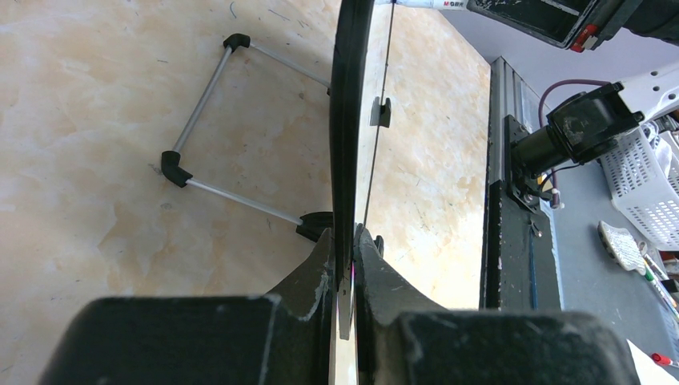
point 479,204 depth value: 43.7 centimeters
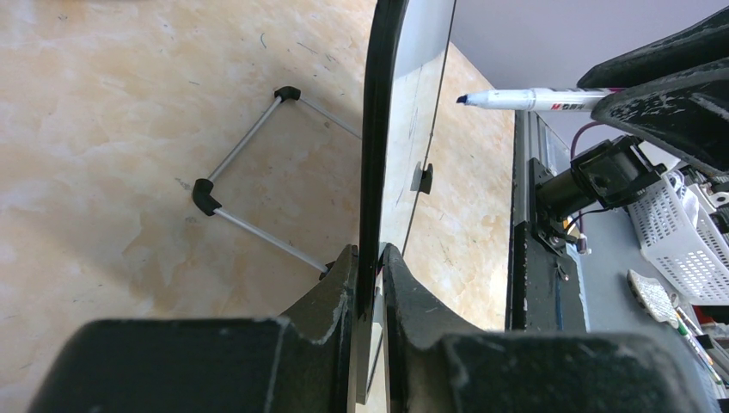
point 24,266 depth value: 16.9 centimeters
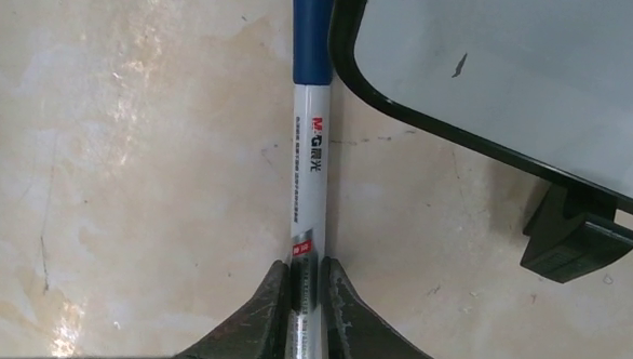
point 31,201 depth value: 15.5 centimeters
